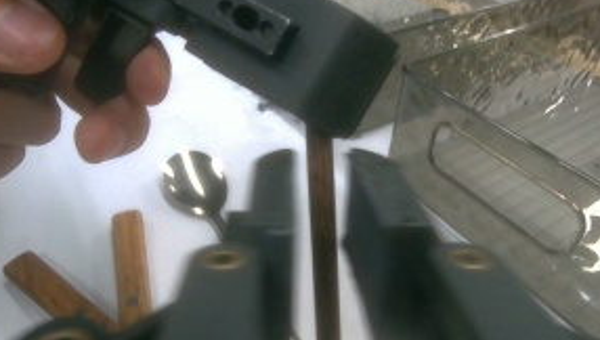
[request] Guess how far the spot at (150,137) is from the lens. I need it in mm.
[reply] Around 320 mm.
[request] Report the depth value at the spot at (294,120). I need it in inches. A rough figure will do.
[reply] Approximately 14 in.
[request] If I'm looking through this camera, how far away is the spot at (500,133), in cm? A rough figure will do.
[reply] Roughly 21 cm.
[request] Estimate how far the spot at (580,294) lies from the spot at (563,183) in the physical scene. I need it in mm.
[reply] Roughly 54 mm in a straight line.
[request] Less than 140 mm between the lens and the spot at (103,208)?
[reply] no
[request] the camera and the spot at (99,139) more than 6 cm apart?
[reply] yes
